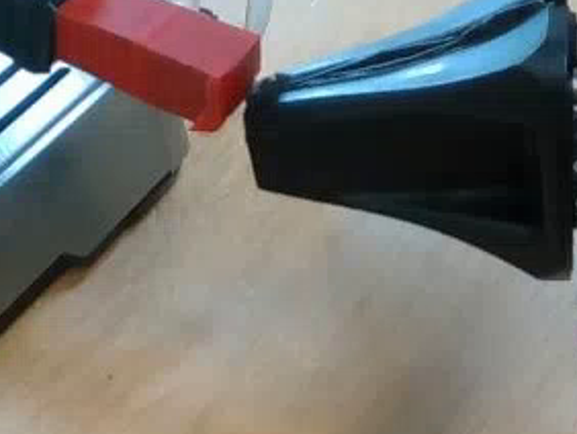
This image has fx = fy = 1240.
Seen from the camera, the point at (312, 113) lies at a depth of 0.268 metres.
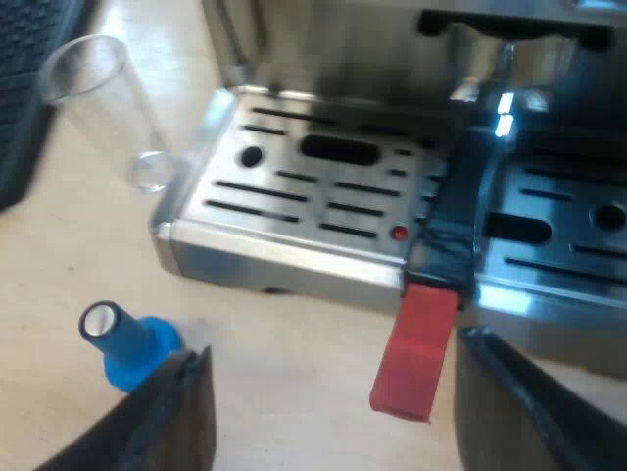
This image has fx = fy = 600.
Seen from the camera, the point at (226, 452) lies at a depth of 0.363 metres.
